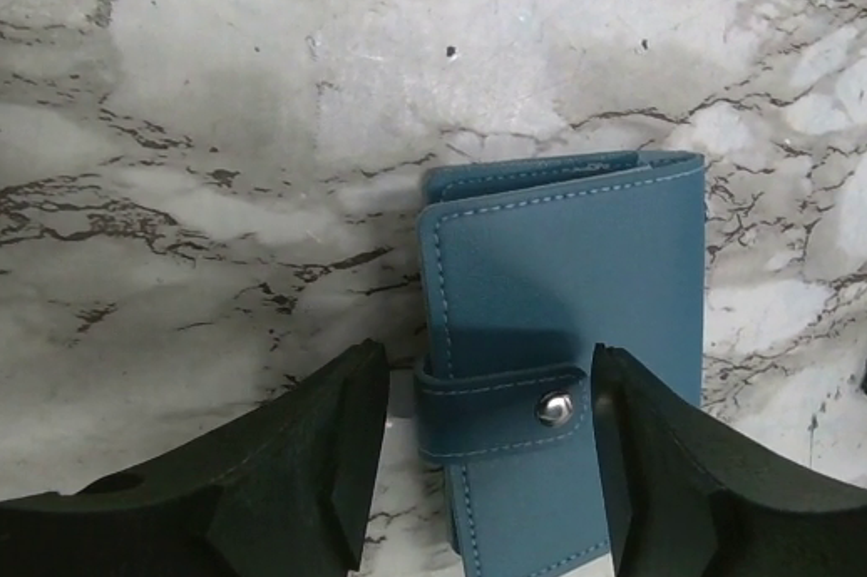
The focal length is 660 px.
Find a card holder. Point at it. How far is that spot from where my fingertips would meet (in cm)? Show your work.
Where the fingertips would meet: pixel (488, 362), depth ≈ 14.9 cm
Card holder: pixel (558, 255), depth ≈ 14.7 cm
Ahead = object depth - fingertip depth = 14.7 - 14.9 = -0.2 cm
Right of the fingertips ≈ 1.6 cm
Down from the fingertips ≈ -2.4 cm
Total distance = √(ahead² + right² + down²) = √((-0.2)² + 1.6² + (-2.4)²) = 2.9 cm
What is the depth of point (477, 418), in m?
0.146
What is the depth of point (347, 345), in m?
0.150
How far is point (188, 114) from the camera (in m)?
0.124
